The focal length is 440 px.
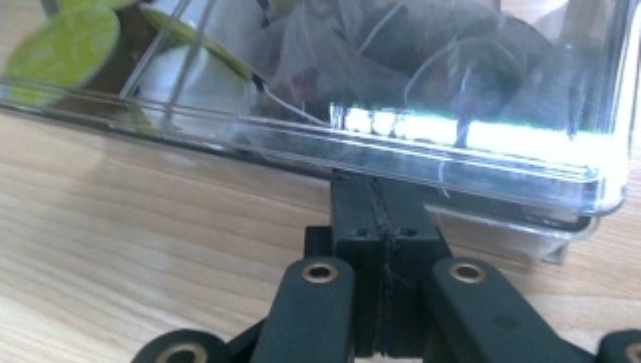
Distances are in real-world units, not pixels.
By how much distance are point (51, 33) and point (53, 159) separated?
0.427 feet

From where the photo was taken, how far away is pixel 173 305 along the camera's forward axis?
192mm

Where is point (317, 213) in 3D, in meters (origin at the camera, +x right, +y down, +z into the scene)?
(-0.001, 0.016, 0.212)

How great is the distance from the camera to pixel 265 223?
0.214m

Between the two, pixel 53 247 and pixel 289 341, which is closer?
pixel 289 341

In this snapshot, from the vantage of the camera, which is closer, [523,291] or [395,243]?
[395,243]

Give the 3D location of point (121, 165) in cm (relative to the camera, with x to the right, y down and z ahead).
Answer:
(-12.1, -1.0, 26.7)

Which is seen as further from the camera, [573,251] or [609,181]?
[573,251]

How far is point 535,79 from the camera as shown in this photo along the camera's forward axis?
0.128m

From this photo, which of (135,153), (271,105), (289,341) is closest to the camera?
(289,341)

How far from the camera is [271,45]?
0.175 m

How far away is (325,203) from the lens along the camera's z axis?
0.696 ft

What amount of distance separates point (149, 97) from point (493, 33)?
5.12 inches

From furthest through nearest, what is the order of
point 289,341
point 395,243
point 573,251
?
1. point 573,251
2. point 395,243
3. point 289,341

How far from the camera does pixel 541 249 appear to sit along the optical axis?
176mm

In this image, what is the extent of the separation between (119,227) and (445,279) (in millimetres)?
205

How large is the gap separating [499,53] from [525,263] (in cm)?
8.6

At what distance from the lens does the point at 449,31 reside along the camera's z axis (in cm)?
15.7

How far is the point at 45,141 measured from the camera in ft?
0.990

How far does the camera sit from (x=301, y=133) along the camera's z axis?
140 mm

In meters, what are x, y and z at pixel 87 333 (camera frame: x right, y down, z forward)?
(-0.101, 0.066, 0.190)

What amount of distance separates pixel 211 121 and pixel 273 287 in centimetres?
7.7

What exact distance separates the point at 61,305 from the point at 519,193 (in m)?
0.203
